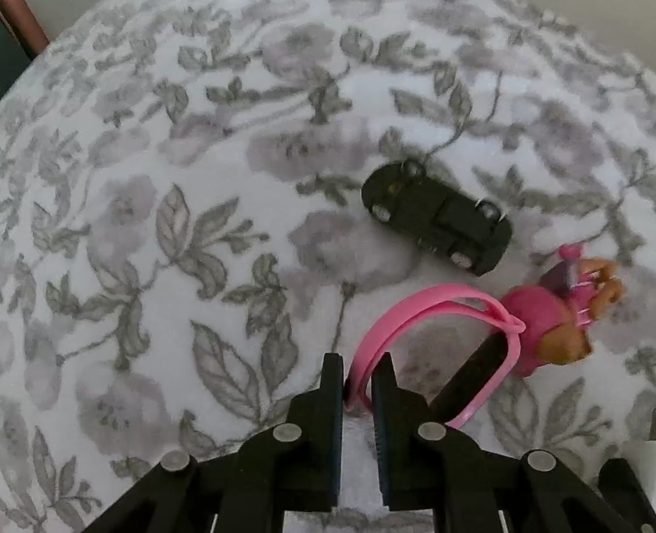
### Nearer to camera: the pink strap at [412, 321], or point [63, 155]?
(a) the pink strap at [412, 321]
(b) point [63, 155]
a

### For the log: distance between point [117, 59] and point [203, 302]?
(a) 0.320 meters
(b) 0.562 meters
a

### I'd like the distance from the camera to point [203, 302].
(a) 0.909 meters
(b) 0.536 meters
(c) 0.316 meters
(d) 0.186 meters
d

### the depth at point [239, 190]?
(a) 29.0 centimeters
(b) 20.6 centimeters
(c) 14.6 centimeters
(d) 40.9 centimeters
b

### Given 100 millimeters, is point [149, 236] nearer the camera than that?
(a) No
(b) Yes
a

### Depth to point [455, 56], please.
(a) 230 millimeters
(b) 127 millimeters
a

